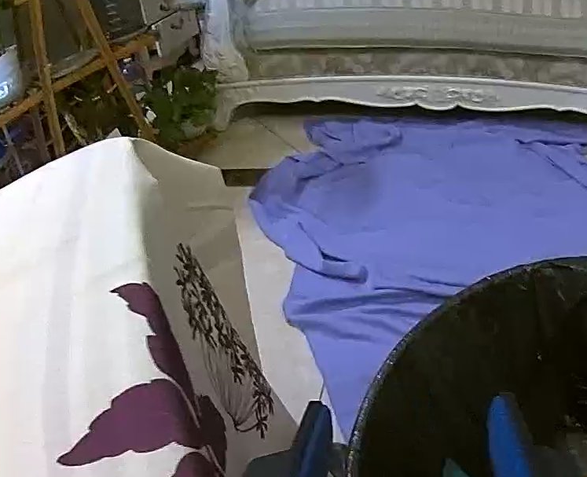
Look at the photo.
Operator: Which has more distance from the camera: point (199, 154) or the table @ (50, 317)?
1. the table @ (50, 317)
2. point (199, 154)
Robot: 2
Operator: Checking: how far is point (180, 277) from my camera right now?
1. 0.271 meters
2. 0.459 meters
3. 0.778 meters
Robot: 1
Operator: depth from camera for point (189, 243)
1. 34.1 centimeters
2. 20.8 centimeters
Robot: 1
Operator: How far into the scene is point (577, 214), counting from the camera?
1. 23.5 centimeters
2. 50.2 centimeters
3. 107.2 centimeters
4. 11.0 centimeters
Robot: 3
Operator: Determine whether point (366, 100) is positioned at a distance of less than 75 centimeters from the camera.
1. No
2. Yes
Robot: 1
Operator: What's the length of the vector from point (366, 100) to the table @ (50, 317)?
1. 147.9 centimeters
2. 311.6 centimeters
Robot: 1
